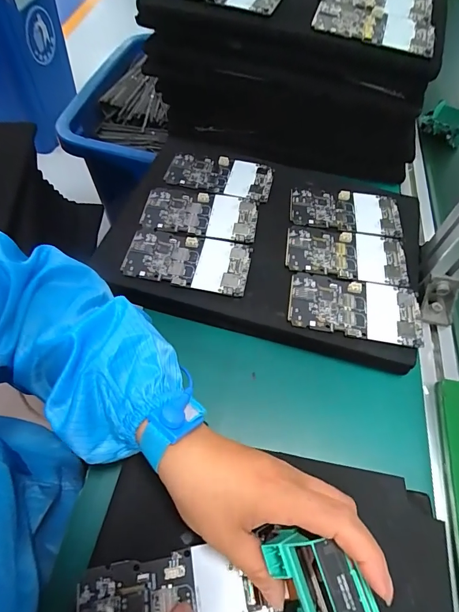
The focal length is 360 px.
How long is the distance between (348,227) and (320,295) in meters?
0.106

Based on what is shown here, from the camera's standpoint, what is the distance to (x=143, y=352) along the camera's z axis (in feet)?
0.887

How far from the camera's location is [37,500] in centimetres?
31.3

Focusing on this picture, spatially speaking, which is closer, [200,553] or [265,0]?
[200,553]

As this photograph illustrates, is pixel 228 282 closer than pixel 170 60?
Yes

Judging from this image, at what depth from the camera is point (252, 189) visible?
45.1 cm

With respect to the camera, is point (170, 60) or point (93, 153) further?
point (93, 153)

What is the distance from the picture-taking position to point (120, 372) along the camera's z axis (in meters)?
0.258

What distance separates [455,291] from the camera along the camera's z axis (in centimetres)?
39.8

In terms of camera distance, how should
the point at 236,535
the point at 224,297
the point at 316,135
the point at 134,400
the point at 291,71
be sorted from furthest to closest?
the point at 316,135, the point at 291,71, the point at 224,297, the point at 134,400, the point at 236,535

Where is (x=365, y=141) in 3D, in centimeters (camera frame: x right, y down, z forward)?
(17.1, -20.7, 45.9)

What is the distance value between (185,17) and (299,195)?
8.99 inches

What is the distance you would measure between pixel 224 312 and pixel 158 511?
0.591 ft

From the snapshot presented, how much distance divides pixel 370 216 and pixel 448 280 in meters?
0.114

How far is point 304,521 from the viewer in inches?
8.00

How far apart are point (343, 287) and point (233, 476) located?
232 mm

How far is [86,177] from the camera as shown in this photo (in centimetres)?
157.3

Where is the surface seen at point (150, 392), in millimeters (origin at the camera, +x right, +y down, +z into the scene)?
(-57, 62, 260)

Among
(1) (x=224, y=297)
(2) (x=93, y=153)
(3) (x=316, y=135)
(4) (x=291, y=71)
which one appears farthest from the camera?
(2) (x=93, y=153)

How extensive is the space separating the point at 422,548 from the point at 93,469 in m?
0.266

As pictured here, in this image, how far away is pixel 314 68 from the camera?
0.407 meters

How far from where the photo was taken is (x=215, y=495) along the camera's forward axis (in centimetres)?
22.4

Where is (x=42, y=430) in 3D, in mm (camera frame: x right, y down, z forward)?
(-235, 157, 458)
